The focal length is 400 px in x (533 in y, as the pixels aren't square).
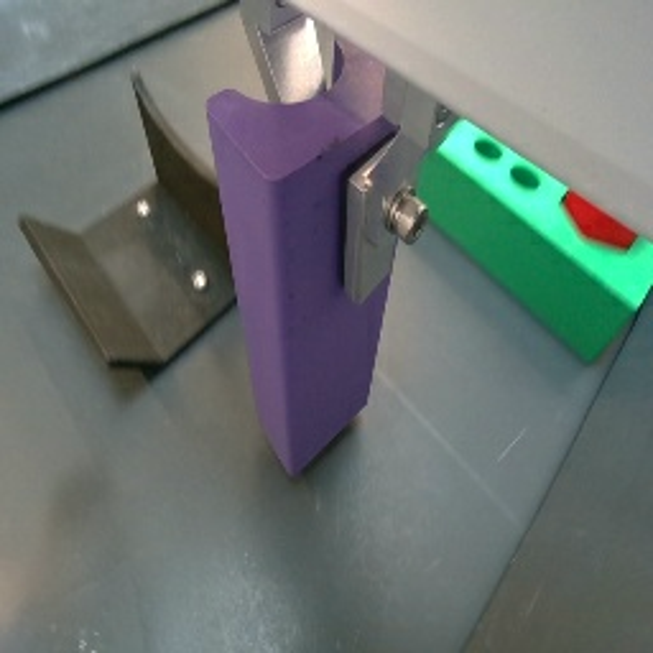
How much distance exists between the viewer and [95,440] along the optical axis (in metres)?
0.237

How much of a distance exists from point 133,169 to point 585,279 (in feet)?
1.160

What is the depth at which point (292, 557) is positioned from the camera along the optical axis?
213mm

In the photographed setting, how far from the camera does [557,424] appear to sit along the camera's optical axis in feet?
0.836

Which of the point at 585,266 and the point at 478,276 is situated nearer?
the point at 585,266

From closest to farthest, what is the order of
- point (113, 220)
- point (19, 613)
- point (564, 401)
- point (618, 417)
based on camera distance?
point (19, 613)
point (618, 417)
point (564, 401)
point (113, 220)

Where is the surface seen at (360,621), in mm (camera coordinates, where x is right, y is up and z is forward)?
(21, -113, 201)

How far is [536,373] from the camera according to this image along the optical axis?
0.271 meters

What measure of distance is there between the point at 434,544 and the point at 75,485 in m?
0.205

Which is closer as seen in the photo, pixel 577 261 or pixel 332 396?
pixel 332 396

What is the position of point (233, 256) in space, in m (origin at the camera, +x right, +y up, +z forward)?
(-0.035, 0.022, 0.162)

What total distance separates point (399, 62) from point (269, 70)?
75 mm

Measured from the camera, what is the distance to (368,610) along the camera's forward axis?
0.668 feet

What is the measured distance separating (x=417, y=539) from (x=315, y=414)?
8.1 centimetres

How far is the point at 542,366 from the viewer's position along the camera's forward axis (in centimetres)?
27.4

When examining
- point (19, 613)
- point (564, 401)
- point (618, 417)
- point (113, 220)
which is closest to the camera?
point (19, 613)

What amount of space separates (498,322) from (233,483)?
0.663 ft

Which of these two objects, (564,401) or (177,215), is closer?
(564,401)

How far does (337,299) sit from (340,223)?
0.031m

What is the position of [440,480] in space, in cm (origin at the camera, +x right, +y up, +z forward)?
(7.2, -6.9, 23.5)

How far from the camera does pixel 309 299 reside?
0.151 meters

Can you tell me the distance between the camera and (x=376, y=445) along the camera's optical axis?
24.3 centimetres

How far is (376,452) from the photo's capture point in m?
0.242
